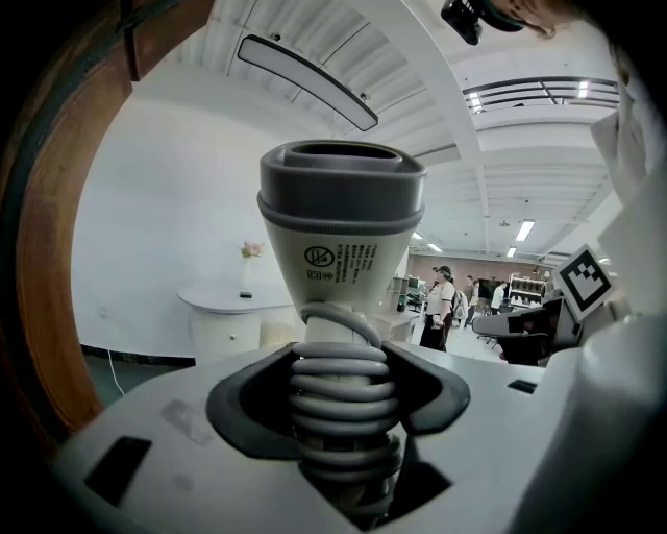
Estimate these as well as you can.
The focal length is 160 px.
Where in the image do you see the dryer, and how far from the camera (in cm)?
(x=341, y=225), 6.3 cm
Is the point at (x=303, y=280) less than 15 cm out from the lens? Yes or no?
Yes.
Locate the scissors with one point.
This photo doesn't show any scissors.
